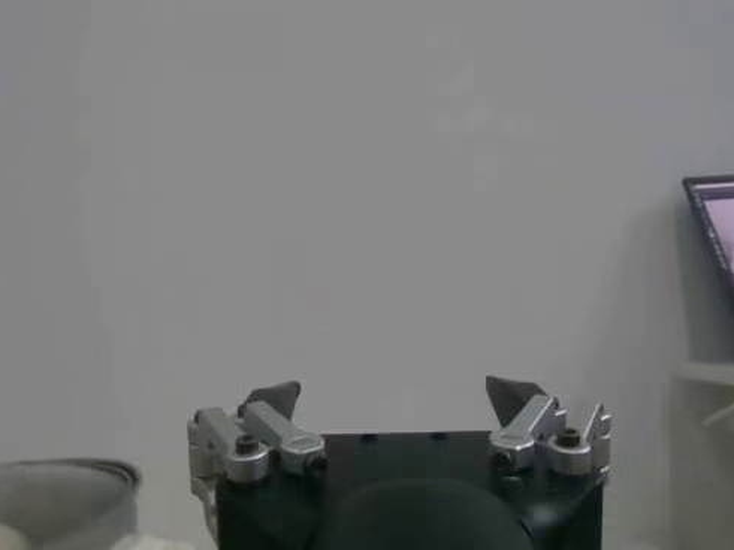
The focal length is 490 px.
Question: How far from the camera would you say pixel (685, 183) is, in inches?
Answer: about 26.7in

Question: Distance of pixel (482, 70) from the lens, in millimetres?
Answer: about 688mm

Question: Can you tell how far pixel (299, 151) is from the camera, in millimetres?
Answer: about 659mm

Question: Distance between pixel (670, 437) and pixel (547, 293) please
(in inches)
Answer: about 10.7in

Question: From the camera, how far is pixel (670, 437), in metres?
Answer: about 0.679m

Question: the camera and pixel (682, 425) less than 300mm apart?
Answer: no

